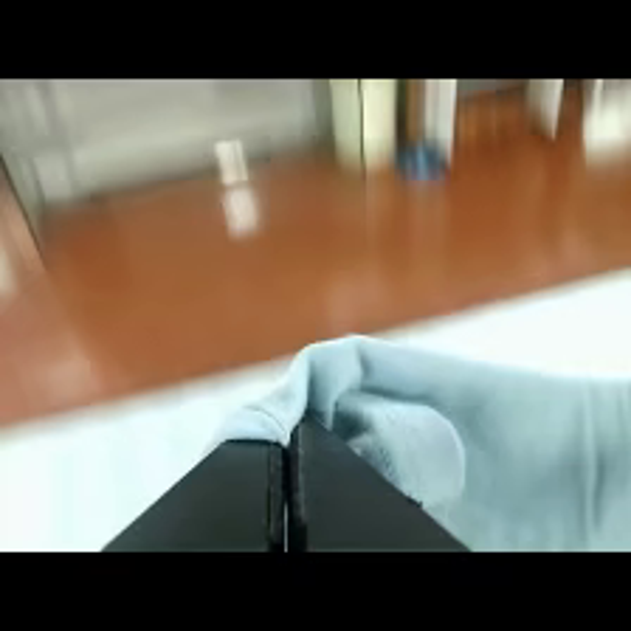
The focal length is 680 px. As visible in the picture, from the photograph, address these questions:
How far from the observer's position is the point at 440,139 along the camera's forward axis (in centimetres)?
144.1

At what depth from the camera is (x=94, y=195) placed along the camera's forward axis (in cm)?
138.9
